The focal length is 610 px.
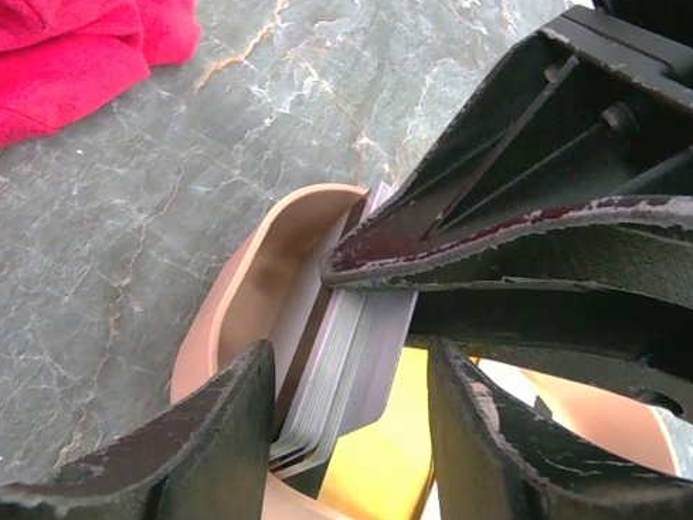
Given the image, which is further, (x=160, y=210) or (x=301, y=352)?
(x=160, y=210)

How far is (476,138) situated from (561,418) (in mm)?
157

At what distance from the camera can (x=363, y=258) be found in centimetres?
15.0

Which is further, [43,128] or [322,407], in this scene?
[43,128]

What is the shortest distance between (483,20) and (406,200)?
27.6 centimetres

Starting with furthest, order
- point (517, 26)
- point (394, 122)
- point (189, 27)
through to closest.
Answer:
point (517, 26), point (394, 122), point (189, 27)

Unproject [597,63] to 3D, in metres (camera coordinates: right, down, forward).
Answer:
(0.047, -0.037, 0.114)

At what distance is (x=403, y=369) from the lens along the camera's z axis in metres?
0.214

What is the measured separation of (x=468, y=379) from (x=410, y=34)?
26.4cm

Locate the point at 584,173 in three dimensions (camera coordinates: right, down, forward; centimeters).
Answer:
(4.7, -1.7, 12.0)

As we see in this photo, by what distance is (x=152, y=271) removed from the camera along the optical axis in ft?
0.643

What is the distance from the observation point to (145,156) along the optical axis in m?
0.212

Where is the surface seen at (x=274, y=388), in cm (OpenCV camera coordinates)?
(-1.6, 2.9, 13.8)

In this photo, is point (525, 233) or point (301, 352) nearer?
point (525, 233)

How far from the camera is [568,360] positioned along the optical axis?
0.127m

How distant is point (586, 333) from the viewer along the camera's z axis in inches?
4.87

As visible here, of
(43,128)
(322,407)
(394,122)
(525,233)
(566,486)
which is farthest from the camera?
(394,122)

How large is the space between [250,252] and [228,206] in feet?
0.201

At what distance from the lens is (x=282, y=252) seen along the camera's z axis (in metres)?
0.196

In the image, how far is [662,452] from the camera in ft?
0.783

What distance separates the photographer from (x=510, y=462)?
7.4 centimetres

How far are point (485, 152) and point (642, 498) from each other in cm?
11.4

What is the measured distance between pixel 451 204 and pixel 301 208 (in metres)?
0.064
